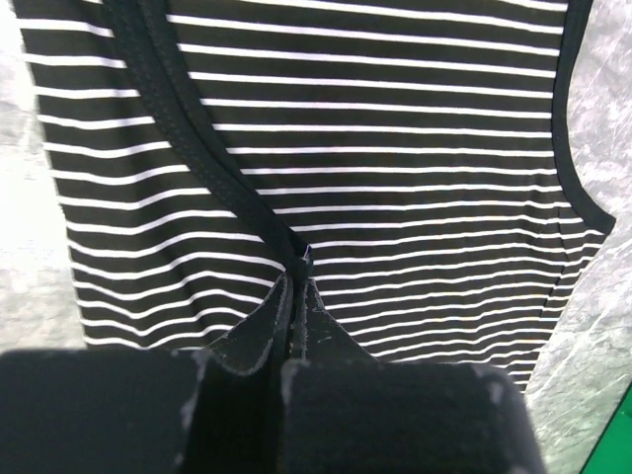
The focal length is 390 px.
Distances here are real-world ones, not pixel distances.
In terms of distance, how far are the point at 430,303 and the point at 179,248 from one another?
14.8cm

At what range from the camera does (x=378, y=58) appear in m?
0.17

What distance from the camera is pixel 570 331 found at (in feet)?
0.93

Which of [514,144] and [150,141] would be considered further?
[514,144]

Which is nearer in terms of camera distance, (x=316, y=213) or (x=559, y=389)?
(x=316, y=213)

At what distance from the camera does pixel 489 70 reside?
0.595 ft

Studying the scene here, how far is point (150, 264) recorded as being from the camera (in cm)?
17.5

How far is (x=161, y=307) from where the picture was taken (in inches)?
7.28

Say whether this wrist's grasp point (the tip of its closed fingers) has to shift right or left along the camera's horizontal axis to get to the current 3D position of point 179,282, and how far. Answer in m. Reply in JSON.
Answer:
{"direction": "left", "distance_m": 0.058}

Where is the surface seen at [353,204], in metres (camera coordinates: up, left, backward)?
(0.017, -0.019, -0.191)

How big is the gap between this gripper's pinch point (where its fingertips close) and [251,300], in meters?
0.06

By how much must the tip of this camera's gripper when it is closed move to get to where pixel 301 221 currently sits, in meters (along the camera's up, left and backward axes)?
(0.026, 0.000, -0.038)

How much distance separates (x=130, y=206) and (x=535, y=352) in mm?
285

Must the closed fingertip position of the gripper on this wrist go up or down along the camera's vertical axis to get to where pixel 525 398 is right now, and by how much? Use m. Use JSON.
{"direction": "down", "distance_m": 0.108}

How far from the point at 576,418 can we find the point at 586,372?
0.182ft

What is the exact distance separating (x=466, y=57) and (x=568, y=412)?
12.42 inches

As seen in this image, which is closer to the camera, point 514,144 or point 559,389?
point 514,144

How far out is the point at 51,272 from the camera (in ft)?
0.54

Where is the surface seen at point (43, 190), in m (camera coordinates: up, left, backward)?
(0.020, 0.108, -0.152)

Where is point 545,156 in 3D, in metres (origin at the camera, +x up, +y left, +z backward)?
(0.046, -0.127, -0.211)

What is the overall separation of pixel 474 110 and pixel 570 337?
0.20m

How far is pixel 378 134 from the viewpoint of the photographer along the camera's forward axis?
180 mm

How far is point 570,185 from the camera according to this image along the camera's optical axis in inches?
8.79

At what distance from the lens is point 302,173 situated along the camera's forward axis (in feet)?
0.58

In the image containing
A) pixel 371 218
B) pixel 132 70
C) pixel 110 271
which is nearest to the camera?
pixel 132 70

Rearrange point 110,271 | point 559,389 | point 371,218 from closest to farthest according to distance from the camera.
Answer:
point 110,271 < point 371,218 < point 559,389

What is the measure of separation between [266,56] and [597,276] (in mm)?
265
